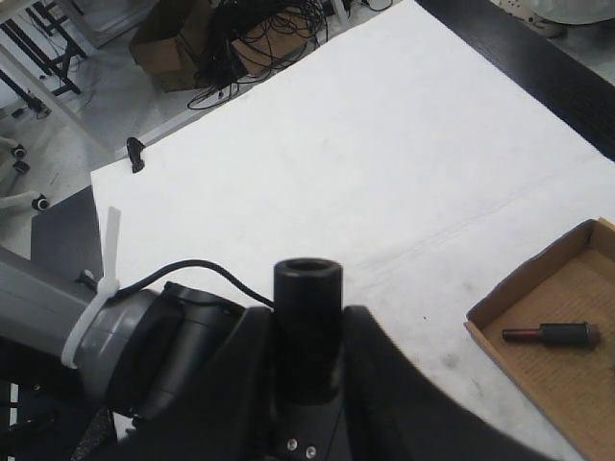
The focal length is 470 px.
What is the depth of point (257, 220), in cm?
61.1
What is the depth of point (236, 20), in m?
1.96
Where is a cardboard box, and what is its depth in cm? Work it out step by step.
Pixel: (167, 45)
Edges: (129, 45), (206, 45)
Size in the image = 206 - 129 = 77 px
True size ≈ 31.4 cm
Depth = focal length * true size / size in the image = 470 * 31.4 / 77 = 191.7 cm
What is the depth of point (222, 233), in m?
0.62
